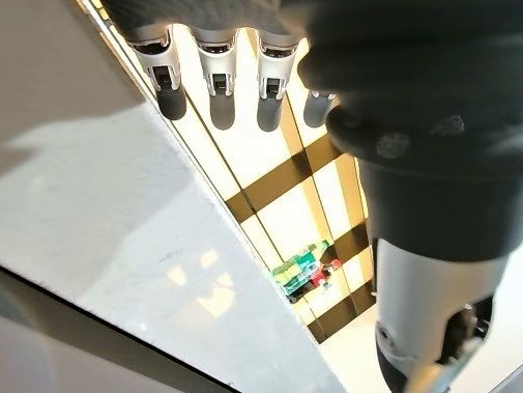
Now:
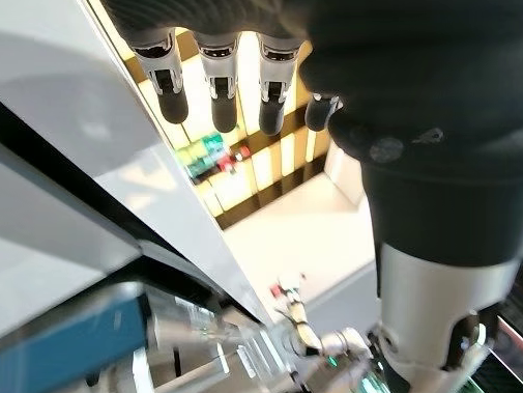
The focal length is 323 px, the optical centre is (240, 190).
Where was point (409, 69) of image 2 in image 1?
on the gripper
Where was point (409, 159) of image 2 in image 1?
on the gripper
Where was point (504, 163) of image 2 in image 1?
on the gripper
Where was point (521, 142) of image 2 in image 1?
on the gripper
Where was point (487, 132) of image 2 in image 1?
on the gripper
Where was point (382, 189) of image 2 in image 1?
on the gripper
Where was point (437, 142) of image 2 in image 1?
on the gripper
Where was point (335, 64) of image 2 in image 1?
on the gripper
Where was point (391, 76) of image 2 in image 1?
on the gripper
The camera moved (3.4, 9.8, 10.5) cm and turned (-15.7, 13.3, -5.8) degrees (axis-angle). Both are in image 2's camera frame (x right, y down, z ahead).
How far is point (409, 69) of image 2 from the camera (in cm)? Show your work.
In image 1: it moves with the camera, so can't triangulate
Estimated depth: about 6.1 cm
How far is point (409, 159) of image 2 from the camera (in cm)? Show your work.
In image 1: it moves with the camera, so can't triangulate
Estimated depth: about 7.2 cm
